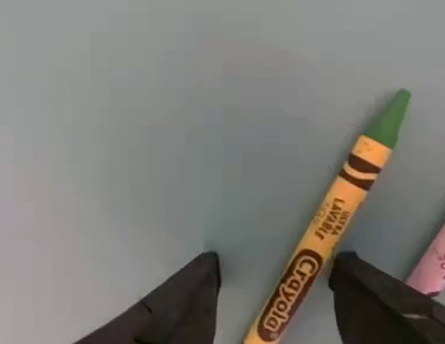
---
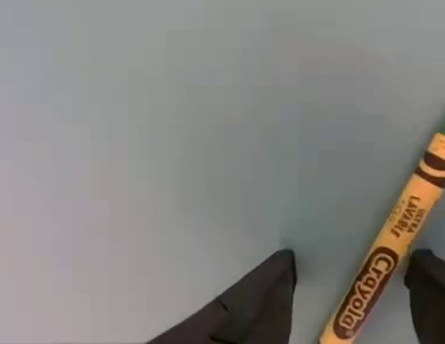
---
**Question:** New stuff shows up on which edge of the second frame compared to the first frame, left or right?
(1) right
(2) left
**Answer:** 2

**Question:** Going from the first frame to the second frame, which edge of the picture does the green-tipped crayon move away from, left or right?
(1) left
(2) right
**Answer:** 1

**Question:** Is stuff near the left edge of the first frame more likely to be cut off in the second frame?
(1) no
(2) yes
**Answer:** 1

